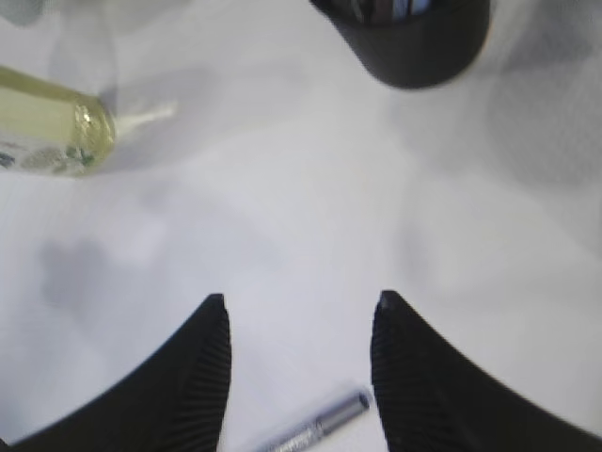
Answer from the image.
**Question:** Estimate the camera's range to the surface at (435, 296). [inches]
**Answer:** Roughly 10.6 in.

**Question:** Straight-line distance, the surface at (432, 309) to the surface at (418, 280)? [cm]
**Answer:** They're about 1.8 cm apart.

